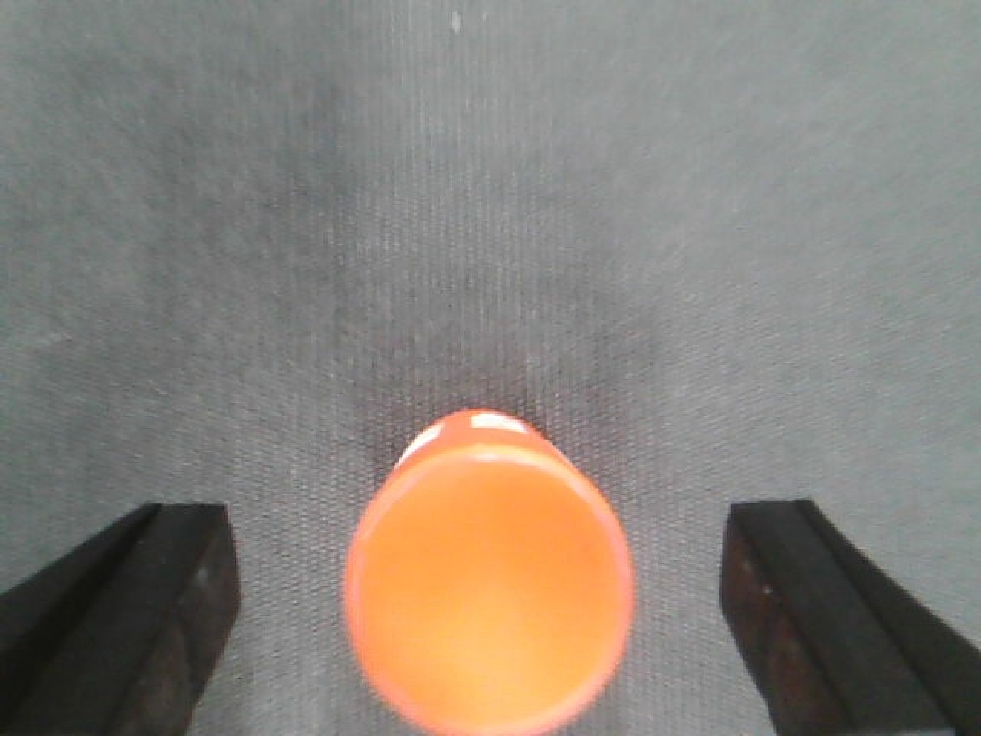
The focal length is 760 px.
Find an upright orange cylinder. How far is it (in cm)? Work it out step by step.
Position in the image: (491, 606)
Edges: (381, 698), (589, 479)
Span in pixels = sqrt((589 - 381)^2 + (698 - 479)^2) = 302 px
Actual span: about 4.6 cm
Distance from the camera = focal length * actual span / span in pixels = 760 * 4.6 / 302 = 11.6 cm
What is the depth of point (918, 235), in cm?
19.6
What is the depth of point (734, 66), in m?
0.198
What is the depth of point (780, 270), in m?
0.196
